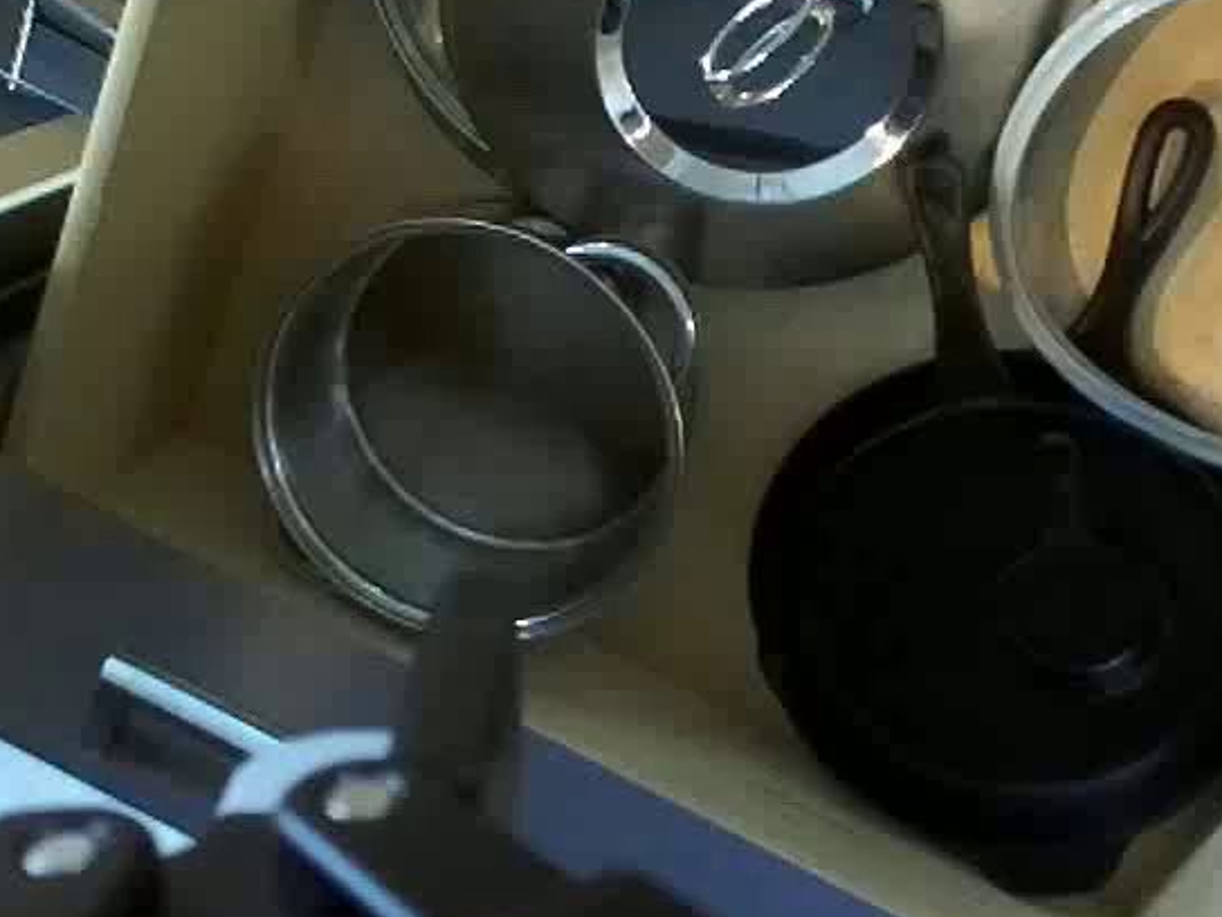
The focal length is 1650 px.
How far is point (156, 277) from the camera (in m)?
0.788
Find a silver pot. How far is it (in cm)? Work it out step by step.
Position in the image: (472, 380)
Opposite edges: (259, 391), (680, 462)
Span in the image = sqrt((680 - 259)**2 + (462 - 391)**2) = 427 px
True span ~ 21.8 cm
Depth = focal length * true span / span in the image = 1650 * 21.8 / 427 = 84.2 cm
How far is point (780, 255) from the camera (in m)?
0.770
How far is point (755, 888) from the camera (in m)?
0.603
